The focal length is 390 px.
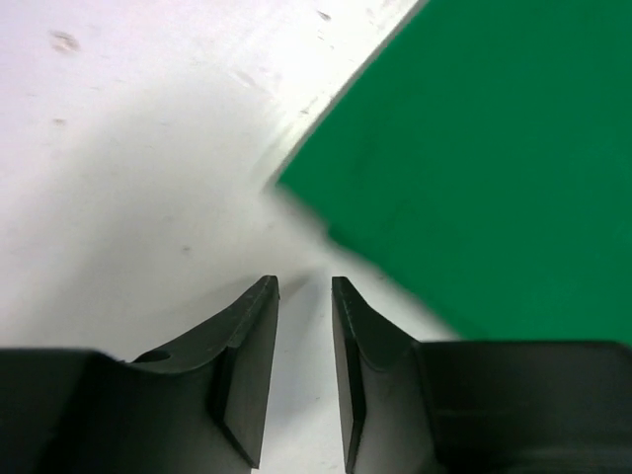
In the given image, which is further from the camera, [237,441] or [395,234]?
[395,234]

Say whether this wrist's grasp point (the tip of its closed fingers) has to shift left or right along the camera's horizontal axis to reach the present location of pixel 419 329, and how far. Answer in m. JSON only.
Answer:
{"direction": "right", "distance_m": 0.052}

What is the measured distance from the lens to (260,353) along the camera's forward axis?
0.369 feet

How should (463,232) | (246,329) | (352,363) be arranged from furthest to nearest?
(463,232) > (246,329) > (352,363)

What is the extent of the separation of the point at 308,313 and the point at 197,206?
6.4 centimetres

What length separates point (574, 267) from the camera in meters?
0.180

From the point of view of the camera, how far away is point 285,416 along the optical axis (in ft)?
0.575

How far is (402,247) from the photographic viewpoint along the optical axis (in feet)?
0.537

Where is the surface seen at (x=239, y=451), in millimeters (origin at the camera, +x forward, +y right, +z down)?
(85, -18, 47)

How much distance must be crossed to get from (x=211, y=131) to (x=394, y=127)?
7.0 centimetres

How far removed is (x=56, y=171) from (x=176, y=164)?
0.041 metres

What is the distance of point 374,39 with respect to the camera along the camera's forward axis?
0.474 feet

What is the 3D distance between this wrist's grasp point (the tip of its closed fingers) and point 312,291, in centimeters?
1.5

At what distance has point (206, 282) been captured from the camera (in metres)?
0.155

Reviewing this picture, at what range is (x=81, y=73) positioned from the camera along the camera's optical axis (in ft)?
0.430

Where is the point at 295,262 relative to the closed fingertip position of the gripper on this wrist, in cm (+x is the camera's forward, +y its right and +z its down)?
(1.0, -0.4, -0.8)

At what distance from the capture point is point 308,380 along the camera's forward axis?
173 mm

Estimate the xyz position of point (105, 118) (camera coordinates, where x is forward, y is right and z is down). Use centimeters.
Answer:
(13.5, -7.6, -4.4)

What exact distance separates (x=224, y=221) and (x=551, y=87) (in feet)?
0.472

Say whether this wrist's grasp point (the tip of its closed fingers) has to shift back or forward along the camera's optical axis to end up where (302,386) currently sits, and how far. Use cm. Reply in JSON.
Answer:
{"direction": "forward", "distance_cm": 2.4}

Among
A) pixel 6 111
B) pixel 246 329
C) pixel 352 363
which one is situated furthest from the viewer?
pixel 6 111

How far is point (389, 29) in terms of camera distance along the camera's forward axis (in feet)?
0.473

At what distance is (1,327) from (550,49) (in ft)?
0.790

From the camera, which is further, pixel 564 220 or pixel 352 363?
pixel 564 220

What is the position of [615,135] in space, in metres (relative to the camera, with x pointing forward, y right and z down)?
(0.167, 0.130, -0.047)

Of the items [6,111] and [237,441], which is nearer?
[237,441]
